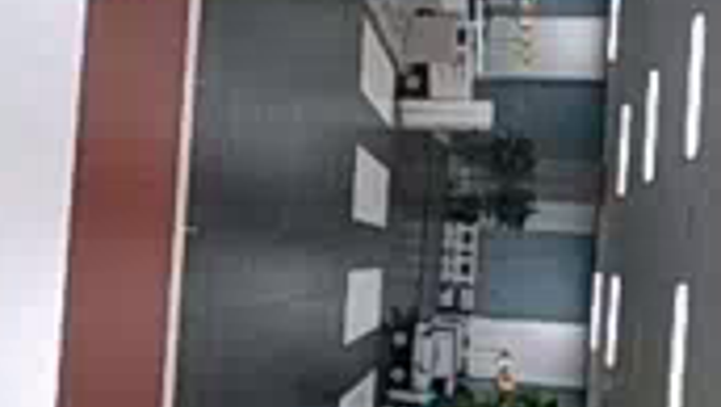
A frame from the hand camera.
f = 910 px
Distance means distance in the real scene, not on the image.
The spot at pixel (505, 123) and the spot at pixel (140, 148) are 1102 centimeters apart.
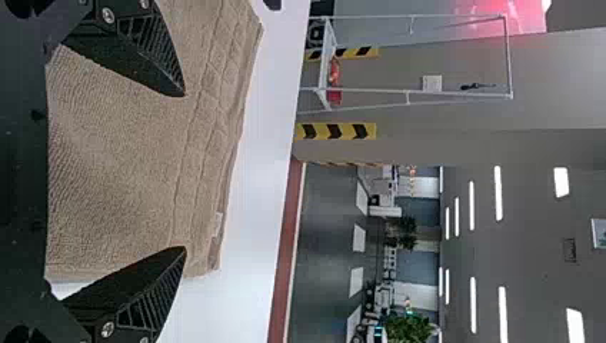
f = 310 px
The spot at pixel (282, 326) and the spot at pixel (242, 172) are 278 centimeters apart.
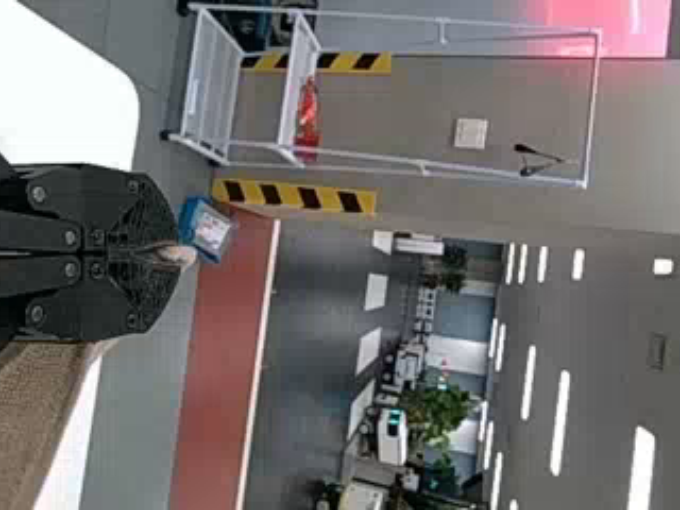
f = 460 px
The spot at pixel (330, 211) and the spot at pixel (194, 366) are 106 centimeters apart.
